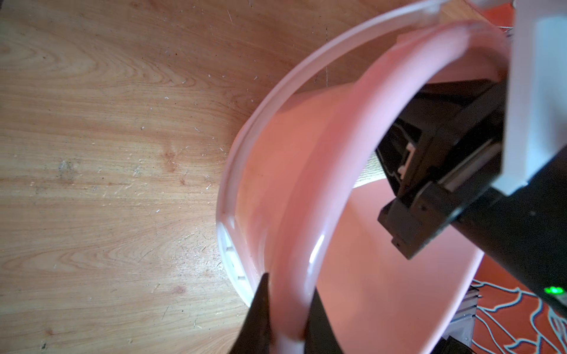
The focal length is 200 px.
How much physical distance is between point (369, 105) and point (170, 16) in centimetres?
29.9

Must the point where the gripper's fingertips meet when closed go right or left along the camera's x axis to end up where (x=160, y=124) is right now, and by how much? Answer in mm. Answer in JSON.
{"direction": "left", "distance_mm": 161}

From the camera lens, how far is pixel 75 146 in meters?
0.223

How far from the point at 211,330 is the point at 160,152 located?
0.258m

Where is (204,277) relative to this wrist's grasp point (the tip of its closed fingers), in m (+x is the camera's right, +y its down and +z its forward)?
(-0.120, 0.095, 0.196)

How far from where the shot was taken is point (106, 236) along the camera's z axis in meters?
0.241

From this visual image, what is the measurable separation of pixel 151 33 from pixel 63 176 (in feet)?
0.607

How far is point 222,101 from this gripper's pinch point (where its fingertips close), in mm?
251

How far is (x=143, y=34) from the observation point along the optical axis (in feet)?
0.783

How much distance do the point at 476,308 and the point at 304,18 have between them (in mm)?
876

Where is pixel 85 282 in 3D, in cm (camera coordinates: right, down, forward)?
(-24.0, 12.5, 23.7)

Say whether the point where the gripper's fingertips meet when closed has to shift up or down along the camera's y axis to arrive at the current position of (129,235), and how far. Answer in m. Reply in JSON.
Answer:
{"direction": "down", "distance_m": 0.025}

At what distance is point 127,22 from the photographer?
231 millimetres

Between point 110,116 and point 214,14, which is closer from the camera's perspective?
point 110,116

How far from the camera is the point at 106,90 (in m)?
0.229

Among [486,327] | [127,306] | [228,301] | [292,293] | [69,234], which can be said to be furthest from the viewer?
[486,327]

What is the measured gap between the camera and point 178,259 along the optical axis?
275 mm

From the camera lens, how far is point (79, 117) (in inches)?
8.74

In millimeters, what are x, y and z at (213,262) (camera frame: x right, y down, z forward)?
(-108, 127, 295)

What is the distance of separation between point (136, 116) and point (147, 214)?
0.116 meters

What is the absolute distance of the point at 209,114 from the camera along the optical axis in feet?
0.903

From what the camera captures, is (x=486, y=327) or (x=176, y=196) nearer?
(x=176, y=196)

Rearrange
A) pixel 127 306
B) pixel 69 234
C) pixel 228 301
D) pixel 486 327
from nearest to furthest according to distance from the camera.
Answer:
pixel 69 234 → pixel 127 306 → pixel 228 301 → pixel 486 327

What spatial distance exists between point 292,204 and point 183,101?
0.841 ft

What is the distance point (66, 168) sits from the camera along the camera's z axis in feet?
0.727

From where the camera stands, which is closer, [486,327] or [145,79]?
[145,79]

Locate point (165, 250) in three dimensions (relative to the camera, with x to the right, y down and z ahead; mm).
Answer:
(-164, 100, 268)
